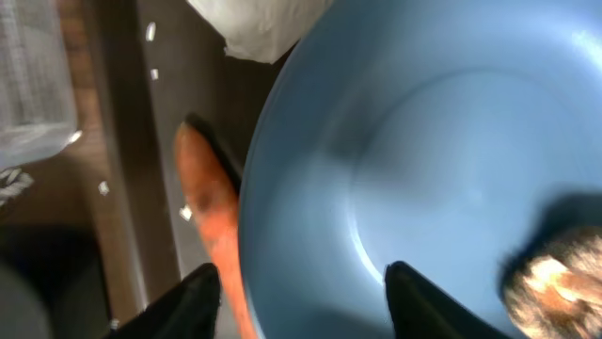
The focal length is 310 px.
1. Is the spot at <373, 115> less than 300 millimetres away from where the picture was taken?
Yep
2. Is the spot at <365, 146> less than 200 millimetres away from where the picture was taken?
Yep
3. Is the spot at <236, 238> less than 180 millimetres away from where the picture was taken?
Yep
